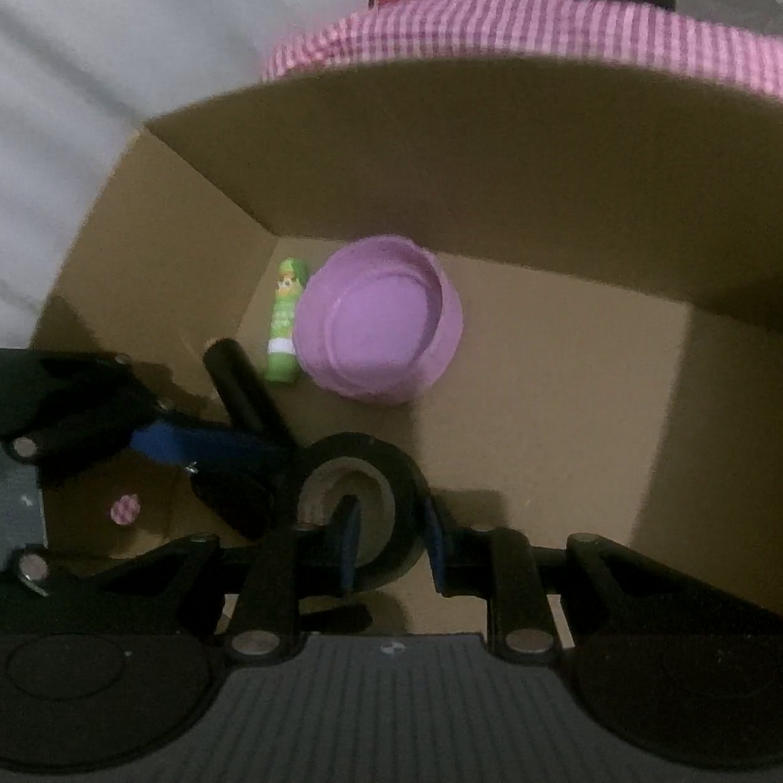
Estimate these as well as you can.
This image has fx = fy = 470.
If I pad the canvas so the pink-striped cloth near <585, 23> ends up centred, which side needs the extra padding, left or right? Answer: Right.
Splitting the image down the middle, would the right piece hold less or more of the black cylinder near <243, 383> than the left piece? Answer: Less.
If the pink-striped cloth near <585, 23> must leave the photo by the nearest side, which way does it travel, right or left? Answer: Right.
